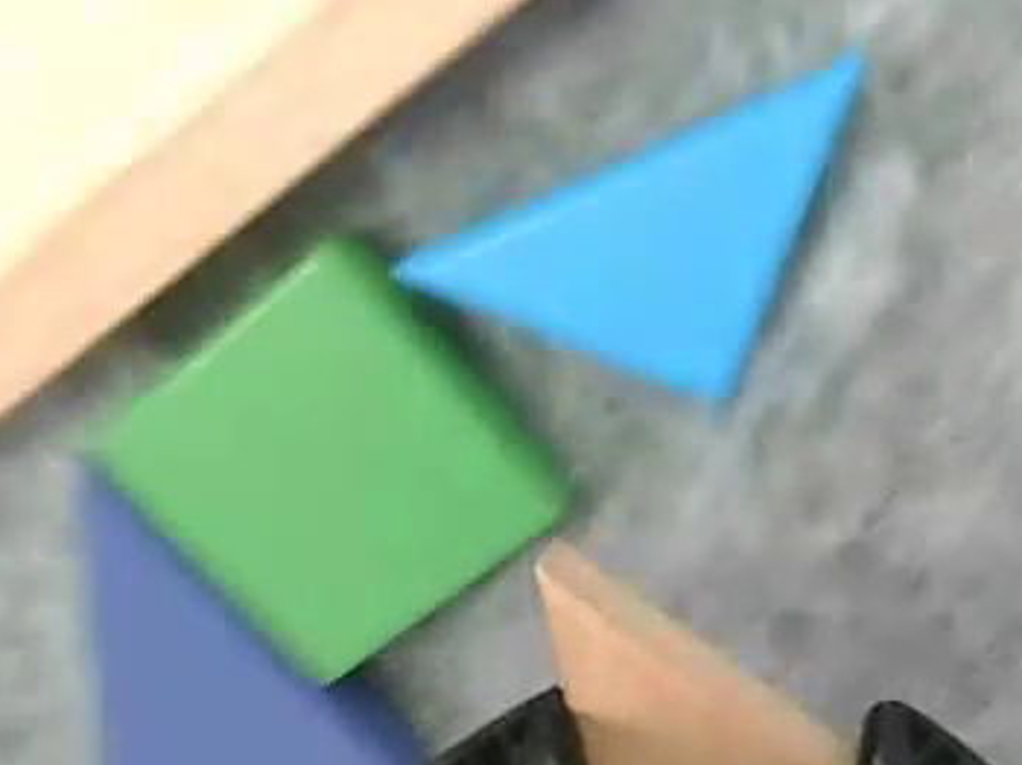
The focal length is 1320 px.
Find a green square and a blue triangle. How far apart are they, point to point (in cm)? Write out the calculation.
Green square: at (328, 456), depth ≈ 14.2 cm
Blue triangle: at (649, 261), depth ≈ 13.1 cm
Gap in the image plane ≈ 3.9 cm
Depth gap = 14.2 − 13.1 = 1.1 cm
Straight-line distance = √(gap in the image plane² + depth gap²) = √(3.9² + 1.1²) = 4.1 cm
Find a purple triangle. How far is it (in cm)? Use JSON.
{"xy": [200, 684], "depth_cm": 15.6}
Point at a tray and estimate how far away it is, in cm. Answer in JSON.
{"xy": [270, 115], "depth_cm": 12.5}
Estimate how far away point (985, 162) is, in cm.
13.3
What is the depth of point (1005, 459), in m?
0.148
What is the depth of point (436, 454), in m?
0.141
